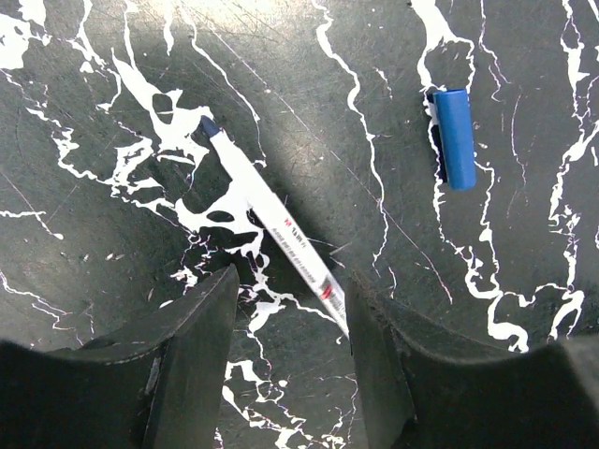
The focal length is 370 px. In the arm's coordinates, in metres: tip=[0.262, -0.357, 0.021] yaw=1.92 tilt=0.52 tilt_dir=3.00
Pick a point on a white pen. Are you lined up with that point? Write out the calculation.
White pen: pixel (277, 220)
Spot straight below the gripper: (285, 266)
Offset right in the picture ≈ -0.003 m
Offset up in the picture ≈ 0.023 m
Picture right, in the arm's axes = (cos(yaw), sin(yaw)) = (cos(1.92), sin(1.92)) = (-0.342, 0.940)
Picture up, in the arm's axes = (-sin(yaw), cos(yaw)) = (-0.940, -0.342)
Move = offset right × picture right + offset up × picture up = -0.003 × (-0.342, 0.940) + 0.023 × (-0.940, -0.342) = (-0.021, -0.011) m
Goal = tip + move = (0.262, -0.357) + (-0.021, -0.011) = (0.241, -0.368) m
Distance to move = √((-0.021)² + (-0.011)²) = 0.024 m
Lined up (within 0.02 m)? 0.024 ≥ 0.02, so no
